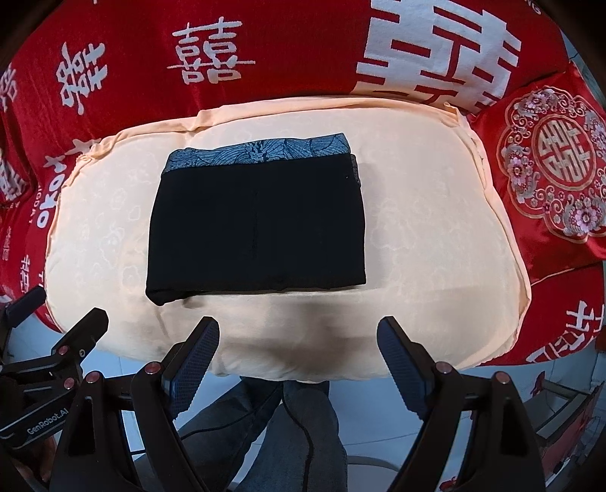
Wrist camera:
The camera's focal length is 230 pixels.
the blue-grey patterned waistband strip at pixel (261, 153) distance from lens: 28.1 centimetres
more distant: the peach-coloured patterned cushion cover at pixel (436, 235) or the thick rectangle at pixel (258, 223): The peach-coloured patterned cushion cover
depth of point (248, 223): 26.2 centimetres
direct distance the thick rectangle at pixel (258, 223)–the blue-grey patterned waistband strip at pixel (261, 153): 9.9 centimetres
point (256, 355) distance from viewpoint: 32.2 centimetres
nearer the camera, point (362, 261) or point (136, 352): Point (362, 261)
sensor-to-point (211, 145) distance: 39.6 centimetres
